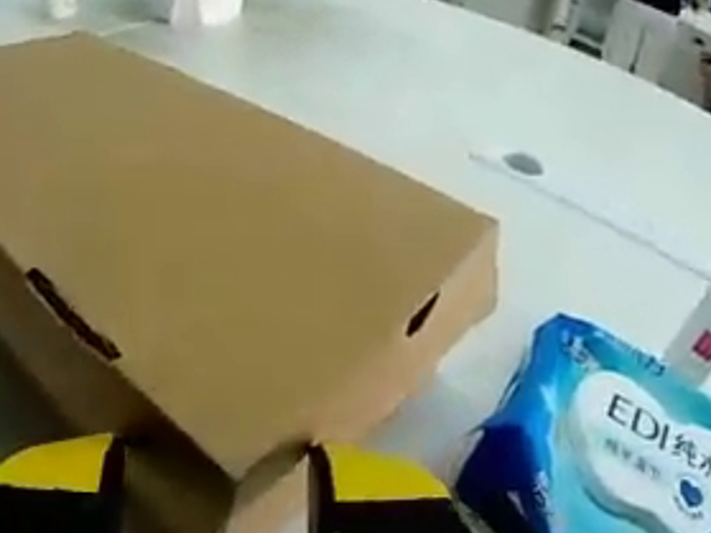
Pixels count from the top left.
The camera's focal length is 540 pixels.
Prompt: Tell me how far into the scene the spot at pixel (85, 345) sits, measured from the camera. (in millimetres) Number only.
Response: 111

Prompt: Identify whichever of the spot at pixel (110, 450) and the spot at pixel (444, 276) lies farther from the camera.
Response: spot at pixel (444, 276)

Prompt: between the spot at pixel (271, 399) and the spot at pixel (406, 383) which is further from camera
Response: spot at pixel (406, 383)

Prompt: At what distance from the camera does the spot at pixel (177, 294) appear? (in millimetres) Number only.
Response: 127

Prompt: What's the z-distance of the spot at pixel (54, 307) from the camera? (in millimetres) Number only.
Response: 115

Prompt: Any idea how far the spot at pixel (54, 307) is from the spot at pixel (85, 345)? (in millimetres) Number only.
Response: 14

